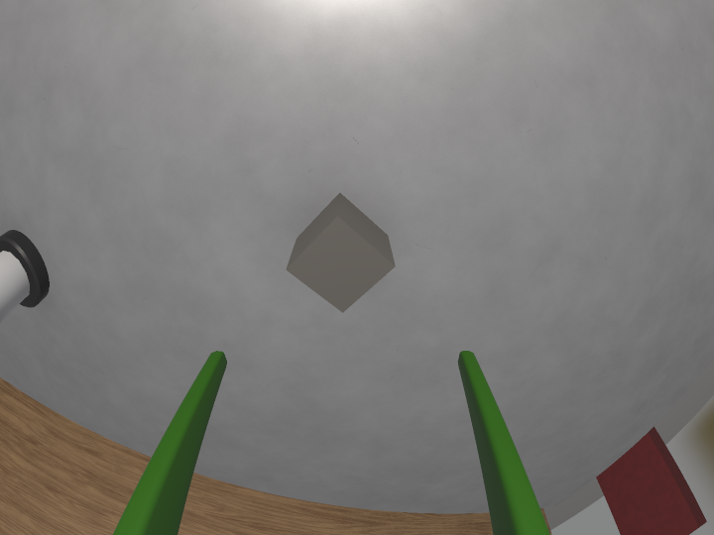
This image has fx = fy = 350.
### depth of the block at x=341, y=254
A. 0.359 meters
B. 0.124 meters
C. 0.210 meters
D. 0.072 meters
C

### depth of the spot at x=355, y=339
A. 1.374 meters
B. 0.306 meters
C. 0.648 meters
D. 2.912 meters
B

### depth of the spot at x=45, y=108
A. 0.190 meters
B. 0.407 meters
A

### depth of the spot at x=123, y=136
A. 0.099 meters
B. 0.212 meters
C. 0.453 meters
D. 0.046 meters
B

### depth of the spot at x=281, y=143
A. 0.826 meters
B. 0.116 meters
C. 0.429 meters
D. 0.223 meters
D

